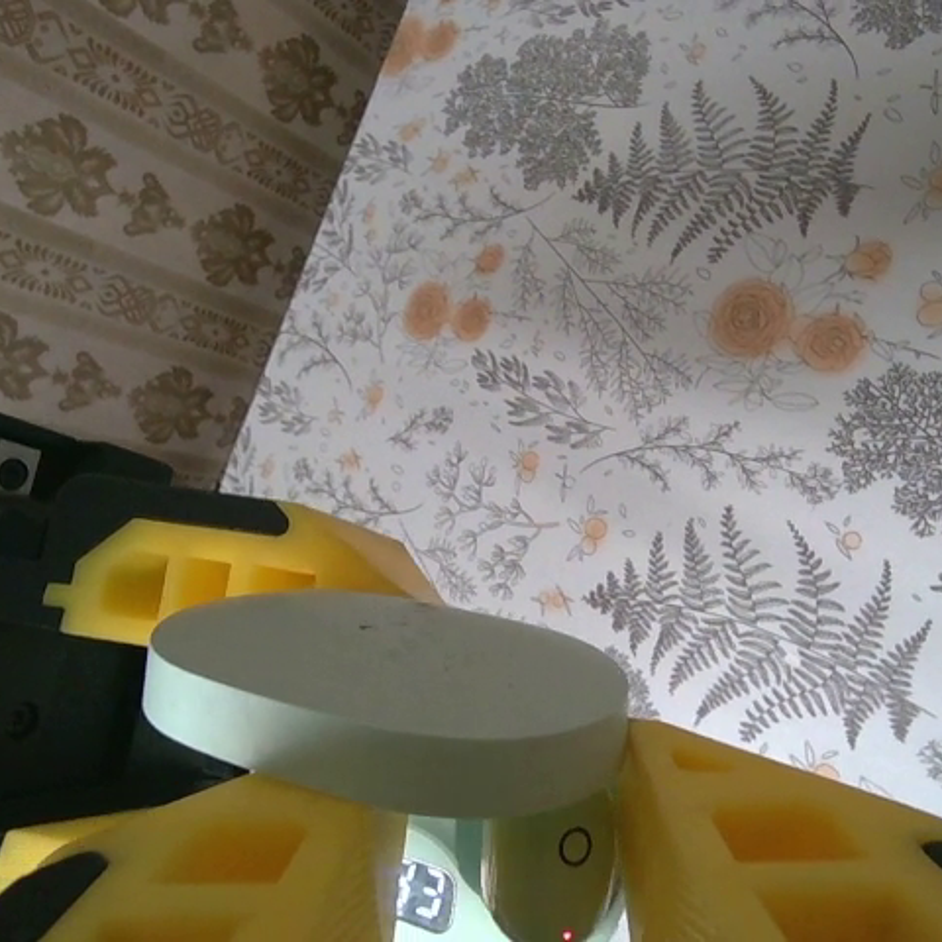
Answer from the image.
TCP correction for the display (mm):
left: 12, down: 25
jaws-to-raised lid translation (mm):
left: 13, up: 17, back: 8
